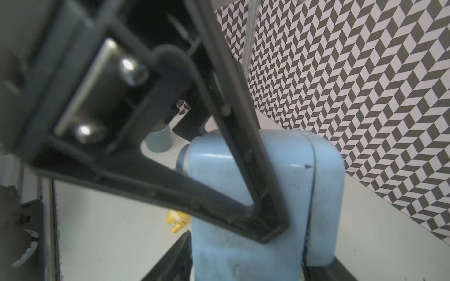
left or right of the jaws: the pale blue pencil sharpener located at column 307, row 163
Right
Need depth of the pale blue pencil sharpener located at column 307, row 163 from the camera. Answer in cm.
5.4 cm
I'd like to know the vertical offset, gripper frame, from my fingers' line to the pale blue pencil sharpener located at column 307, row 163. Answer in cm.
5.8 cm up
